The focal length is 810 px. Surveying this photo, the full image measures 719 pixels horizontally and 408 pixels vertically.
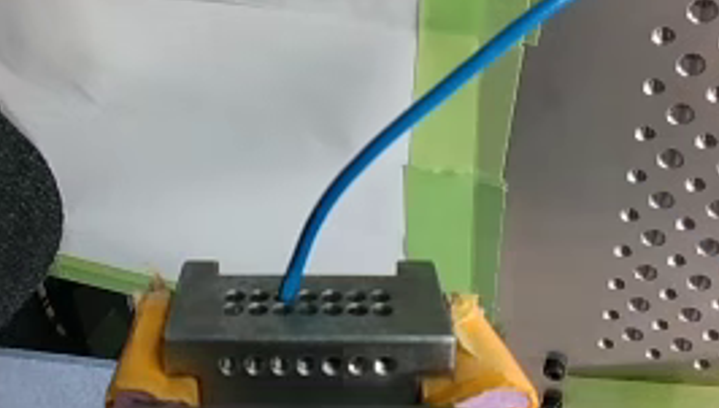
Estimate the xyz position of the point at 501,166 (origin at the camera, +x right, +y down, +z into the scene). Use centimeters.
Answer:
(5.7, -1.5, 33.7)

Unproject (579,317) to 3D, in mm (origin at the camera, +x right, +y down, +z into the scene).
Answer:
(100, 52, 381)

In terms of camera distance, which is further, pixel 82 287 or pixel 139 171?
pixel 82 287

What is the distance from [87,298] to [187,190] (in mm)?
539

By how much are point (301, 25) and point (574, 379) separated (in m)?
0.220

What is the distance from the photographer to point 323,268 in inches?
16.56

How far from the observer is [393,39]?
12.37 inches

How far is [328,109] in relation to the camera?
349 millimetres

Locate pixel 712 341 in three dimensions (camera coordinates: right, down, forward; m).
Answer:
(0.150, 0.059, 0.363)

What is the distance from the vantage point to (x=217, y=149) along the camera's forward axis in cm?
39.0

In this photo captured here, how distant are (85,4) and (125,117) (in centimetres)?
6.0

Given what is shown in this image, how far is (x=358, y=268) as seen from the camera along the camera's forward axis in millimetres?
412

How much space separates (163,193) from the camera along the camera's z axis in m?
0.428

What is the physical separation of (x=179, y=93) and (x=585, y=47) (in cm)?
18.5

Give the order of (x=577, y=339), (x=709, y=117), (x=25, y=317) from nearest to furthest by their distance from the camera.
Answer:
(x=709, y=117) < (x=577, y=339) < (x=25, y=317)

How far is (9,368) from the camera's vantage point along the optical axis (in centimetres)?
47.0

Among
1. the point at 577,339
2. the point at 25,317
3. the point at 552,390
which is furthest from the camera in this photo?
the point at 25,317

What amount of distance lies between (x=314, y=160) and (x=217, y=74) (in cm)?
5.9

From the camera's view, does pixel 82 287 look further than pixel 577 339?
Yes

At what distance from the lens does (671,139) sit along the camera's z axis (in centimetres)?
30.3

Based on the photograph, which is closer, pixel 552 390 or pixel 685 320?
pixel 685 320

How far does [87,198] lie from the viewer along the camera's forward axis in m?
0.456

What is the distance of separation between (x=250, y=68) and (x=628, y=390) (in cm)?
23.5
